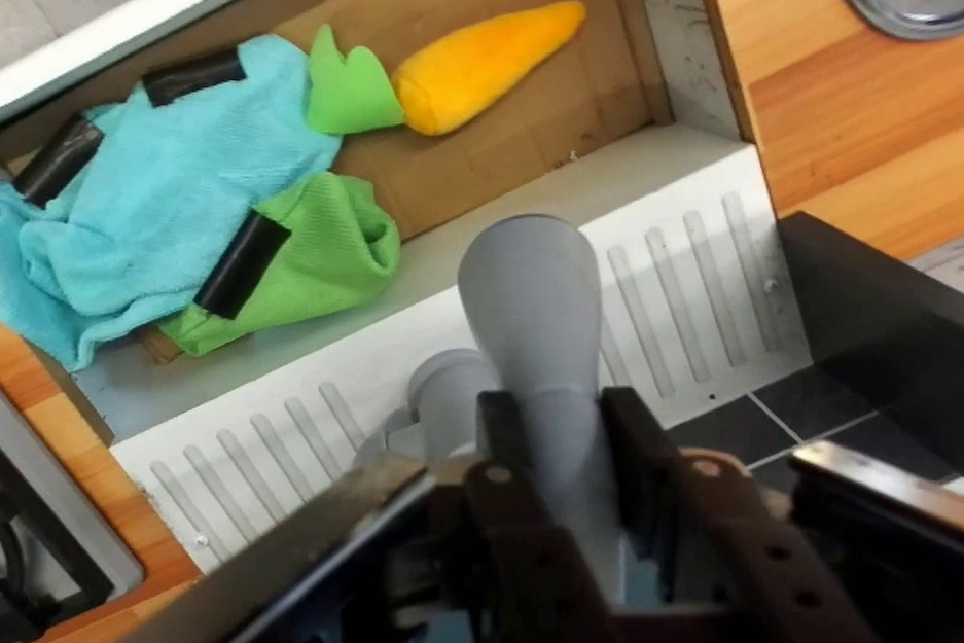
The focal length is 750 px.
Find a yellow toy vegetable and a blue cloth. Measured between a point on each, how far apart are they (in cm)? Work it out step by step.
Yellow toy vegetable: at (468, 67), depth ≈ 36.1 cm
Blue cloth: at (103, 260), depth ≈ 34.9 cm
Gap in the image plane ≈ 19.4 cm
Depth gap = 36.1 - 34.9 = 1.2 cm
Straight-line distance = sqrt(gap in the image plane^2 + depth gap^2) = sqrt(19.4^2 + 1.2^2) = 19.4 cm
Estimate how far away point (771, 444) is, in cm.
34.5
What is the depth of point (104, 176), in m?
0.365
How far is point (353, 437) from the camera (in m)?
0.374
